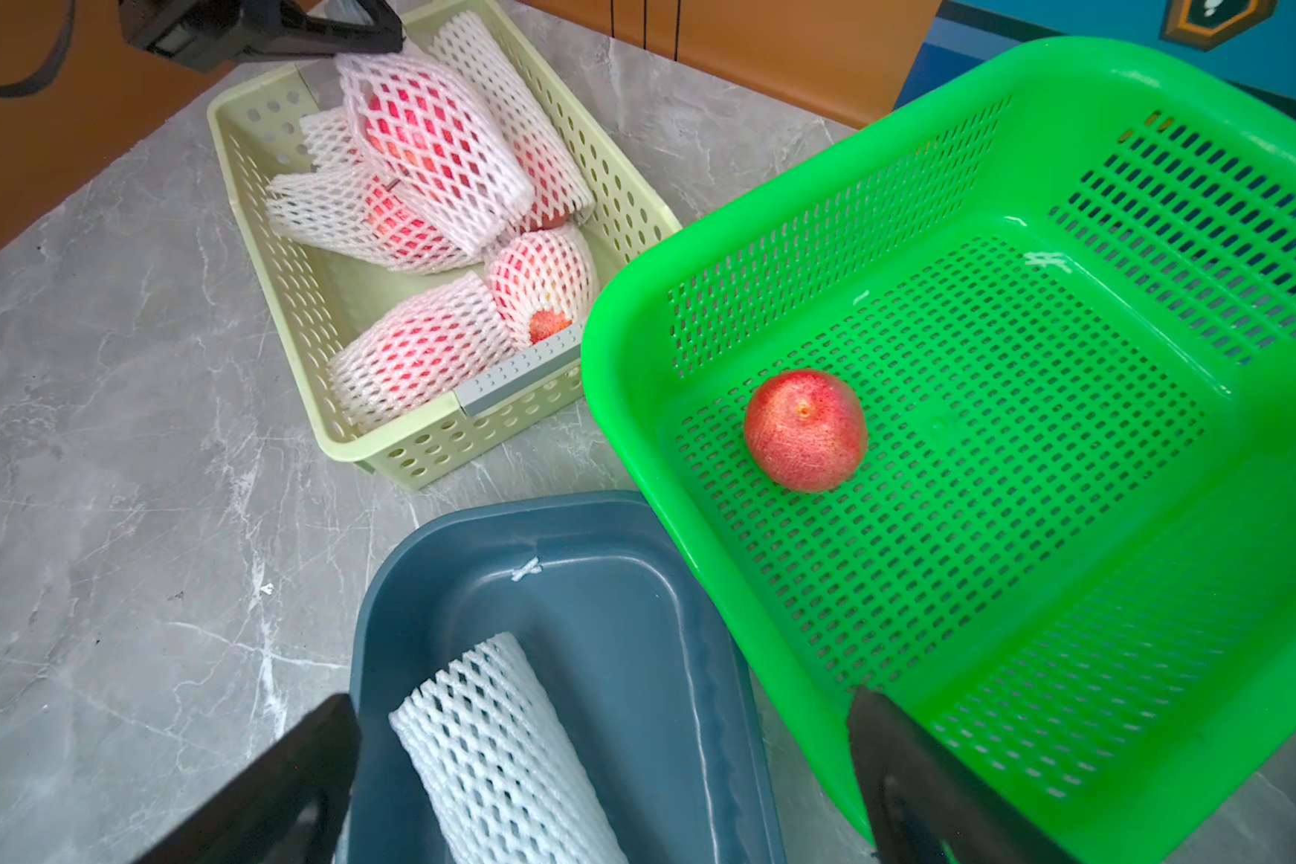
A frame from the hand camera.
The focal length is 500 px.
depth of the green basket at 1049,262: 13 inches
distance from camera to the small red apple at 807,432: 10 inches
